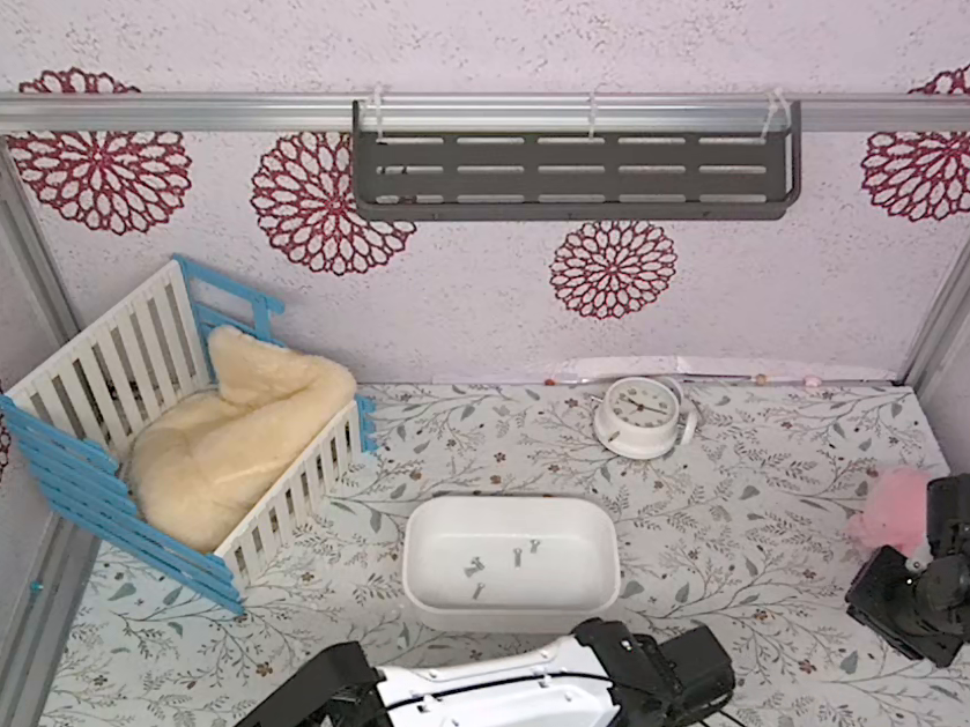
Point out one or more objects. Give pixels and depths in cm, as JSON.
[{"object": "white alarm clock", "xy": [641, 416], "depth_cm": 115.3}]
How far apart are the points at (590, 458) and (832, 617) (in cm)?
35.8
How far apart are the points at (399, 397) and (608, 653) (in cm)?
68.2
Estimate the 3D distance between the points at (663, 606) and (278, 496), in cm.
47.0
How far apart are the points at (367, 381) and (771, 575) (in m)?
0.614
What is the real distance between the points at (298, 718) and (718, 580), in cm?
66.6
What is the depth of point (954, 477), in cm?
69.1
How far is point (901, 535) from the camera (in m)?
0.974
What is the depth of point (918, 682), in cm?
95.2
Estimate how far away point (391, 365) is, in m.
1.253
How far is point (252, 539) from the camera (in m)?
0.981
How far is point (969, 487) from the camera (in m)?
0.667
